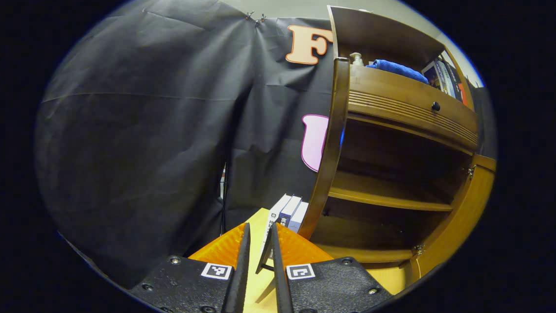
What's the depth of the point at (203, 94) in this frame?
The distance from the camera to the point at (203, 94) is 46.6 cm.

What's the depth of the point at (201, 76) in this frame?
The distance from the camera to the point at (201, 76) is 44.3 cm.

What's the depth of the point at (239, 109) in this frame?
The distance from the camera to the point at (239, 109) is 63.6 cm.

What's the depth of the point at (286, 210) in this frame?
The distance from the camera to the point at (286, 210) is 44.5 cm.

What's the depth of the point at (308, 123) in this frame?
The distance from the camera to the point at (308, 123) is 70.0 cm.

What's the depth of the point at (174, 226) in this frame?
The distance from the camera to the point at (174, 226) is 49.0 cm.

